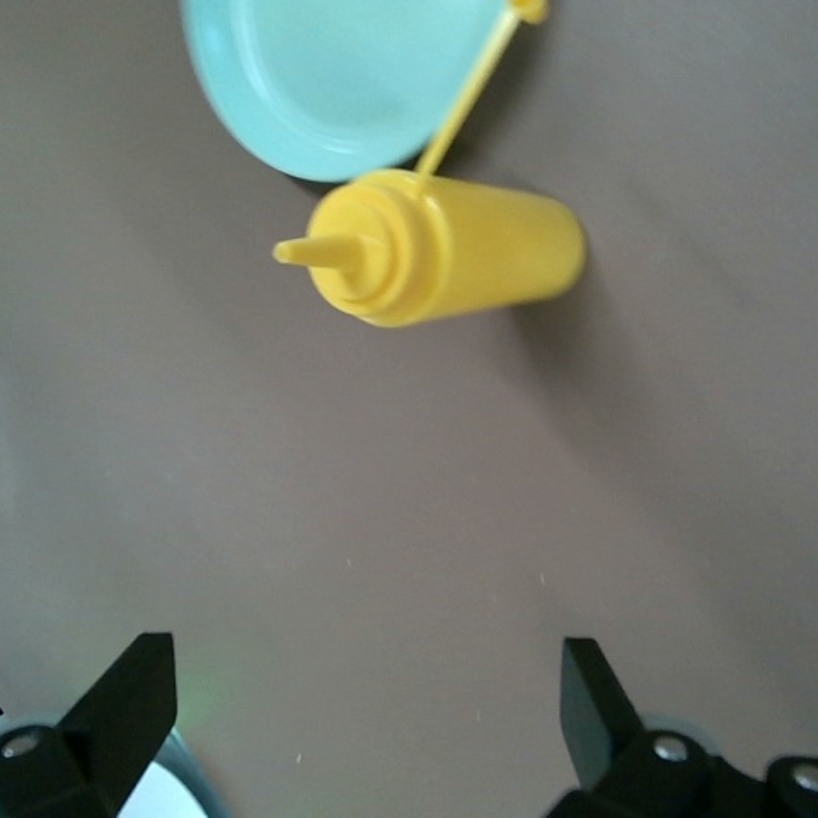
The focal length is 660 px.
Question: How far is the yellow squeeze bottle at pixel x=449, y=256 beyond where the jaws currently end, along the gripper axis, in millimeters? Digits only.
Answer: 43

Question: How far is the mint green plate at pixel x=280, y=103 beyond where the jaws currently end, along the gripper axis, in millimeters? Digits only.
Answer: 225

Question: how far is the mint green plate at pixel x=280, y=103 off the gripper centerline, left or right, in millimeters? Digits only. Positive means right.
Answer: -63

